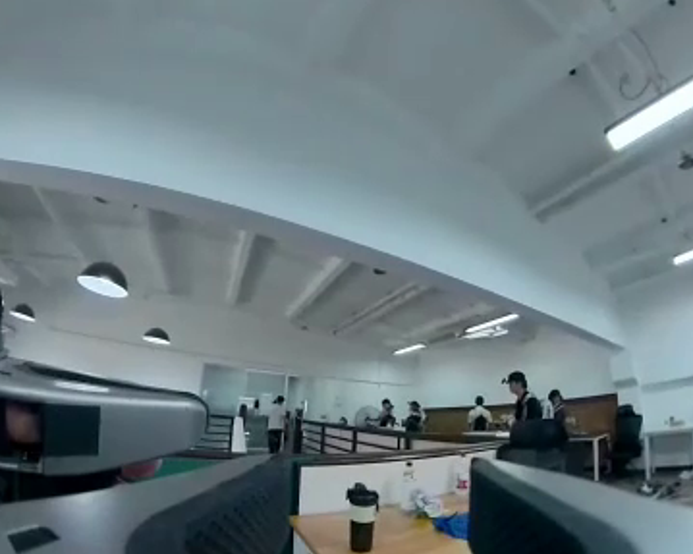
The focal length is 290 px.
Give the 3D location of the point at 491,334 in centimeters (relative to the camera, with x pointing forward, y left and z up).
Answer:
(519.5, -282.9, -108.7)

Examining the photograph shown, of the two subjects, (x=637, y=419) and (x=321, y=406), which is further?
(x=321, y=406)

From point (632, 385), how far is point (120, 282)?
6.815m

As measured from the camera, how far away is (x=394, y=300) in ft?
17.182

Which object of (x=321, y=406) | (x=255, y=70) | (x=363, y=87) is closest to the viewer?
(x=255, y=70)

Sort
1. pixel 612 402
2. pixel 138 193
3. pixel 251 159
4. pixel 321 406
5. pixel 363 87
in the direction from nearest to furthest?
pixel 138 193, pixel 251 159, pixel 363 87, pixel 612 402, pixel 321 406

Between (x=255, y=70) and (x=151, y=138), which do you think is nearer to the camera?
(x=151, y=138)

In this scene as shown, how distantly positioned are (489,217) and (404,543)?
257.0 cm

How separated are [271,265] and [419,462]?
4171 millimetres

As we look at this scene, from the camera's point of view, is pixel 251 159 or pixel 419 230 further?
pixel 419 230

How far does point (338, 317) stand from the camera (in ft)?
19.909

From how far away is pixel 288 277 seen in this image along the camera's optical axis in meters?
5.187

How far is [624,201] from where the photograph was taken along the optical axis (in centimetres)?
251.8

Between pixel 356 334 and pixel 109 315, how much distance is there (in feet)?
16.640

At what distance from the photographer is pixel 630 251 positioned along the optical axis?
122.26 inches

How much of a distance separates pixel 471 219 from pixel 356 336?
4045 millimetres

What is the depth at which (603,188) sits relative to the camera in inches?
93.17

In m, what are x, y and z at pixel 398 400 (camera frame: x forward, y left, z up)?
(5.225, -0.992, -2.379)

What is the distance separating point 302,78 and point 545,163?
2.393 m

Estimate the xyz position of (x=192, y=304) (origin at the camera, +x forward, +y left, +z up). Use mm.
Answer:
(5679, 3180, -490)

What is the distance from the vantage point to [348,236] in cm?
168.3

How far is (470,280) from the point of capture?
2041mm

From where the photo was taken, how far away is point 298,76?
2.042 m
